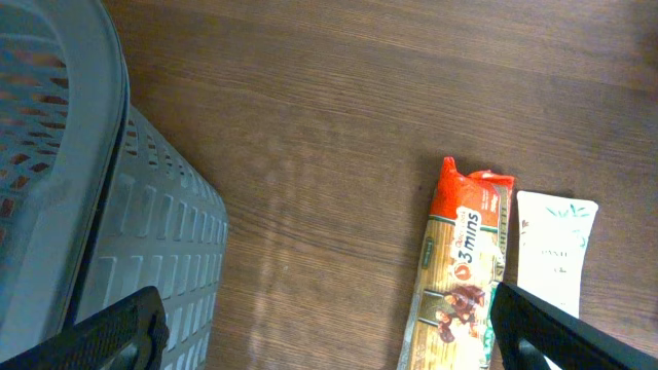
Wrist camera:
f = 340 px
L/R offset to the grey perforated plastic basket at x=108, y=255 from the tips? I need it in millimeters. 96mm to the left
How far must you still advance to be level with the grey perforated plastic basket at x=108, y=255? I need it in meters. 0.045m
